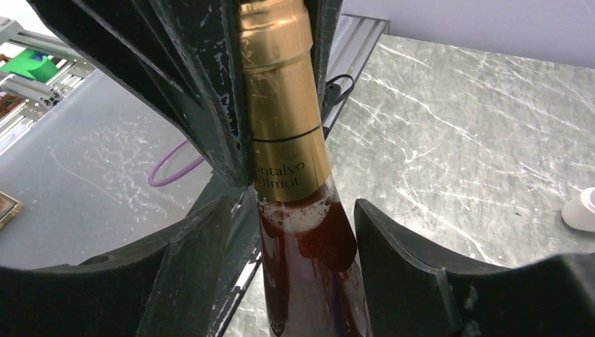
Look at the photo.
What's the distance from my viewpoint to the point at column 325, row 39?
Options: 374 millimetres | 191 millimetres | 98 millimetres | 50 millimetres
98 millimetres
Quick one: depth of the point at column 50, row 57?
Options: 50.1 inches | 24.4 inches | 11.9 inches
24.4 inches
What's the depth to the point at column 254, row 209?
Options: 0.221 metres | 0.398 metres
0.398 metres
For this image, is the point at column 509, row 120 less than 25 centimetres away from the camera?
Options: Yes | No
No
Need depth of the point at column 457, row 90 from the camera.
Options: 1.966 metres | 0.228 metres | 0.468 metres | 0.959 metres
0.468 metres
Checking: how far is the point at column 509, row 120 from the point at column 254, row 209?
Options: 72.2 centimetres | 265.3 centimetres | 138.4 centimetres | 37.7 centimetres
37.7 centimetres
